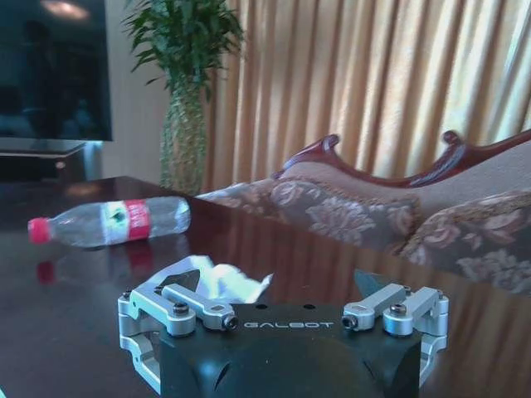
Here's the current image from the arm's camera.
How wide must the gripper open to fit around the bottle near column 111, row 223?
6.2 cm.
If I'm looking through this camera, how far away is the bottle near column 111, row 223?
44.6 cm.
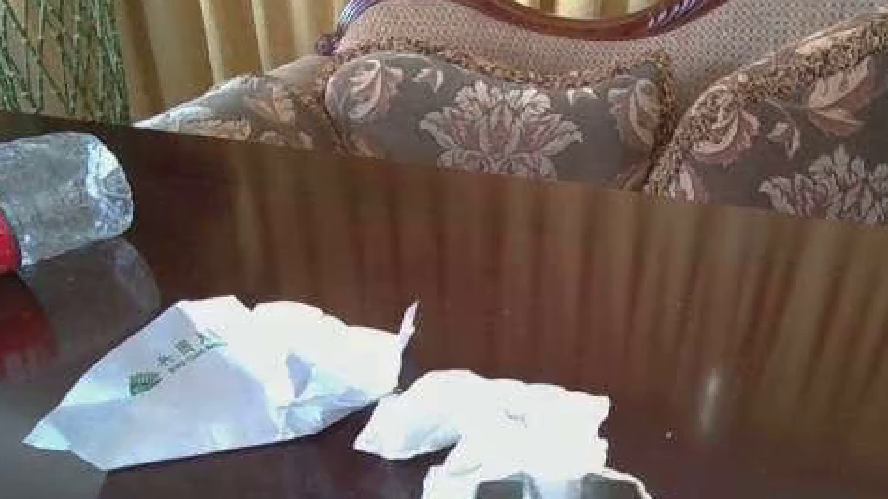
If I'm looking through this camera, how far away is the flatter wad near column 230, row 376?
25.1 cm.
